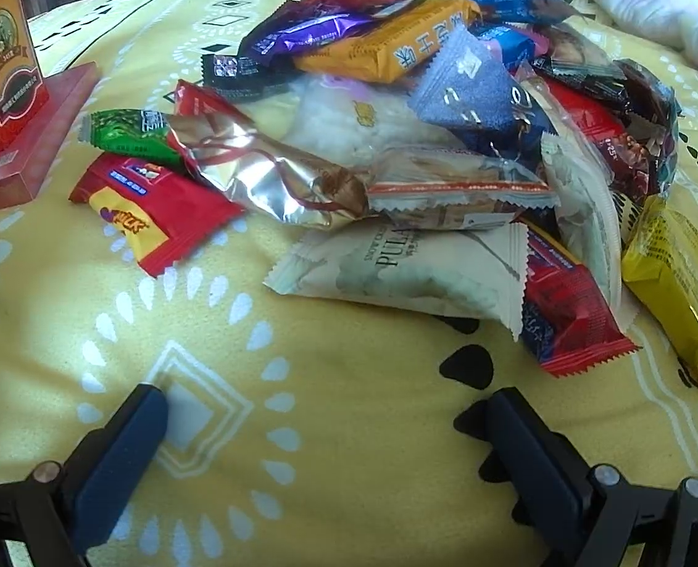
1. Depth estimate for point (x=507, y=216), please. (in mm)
108 mm
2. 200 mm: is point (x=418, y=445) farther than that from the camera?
no
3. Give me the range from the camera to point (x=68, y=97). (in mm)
195 mm
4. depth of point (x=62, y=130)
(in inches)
7.1 in
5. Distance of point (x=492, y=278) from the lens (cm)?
10.1 cm
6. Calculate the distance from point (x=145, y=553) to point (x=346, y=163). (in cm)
14.1 cm
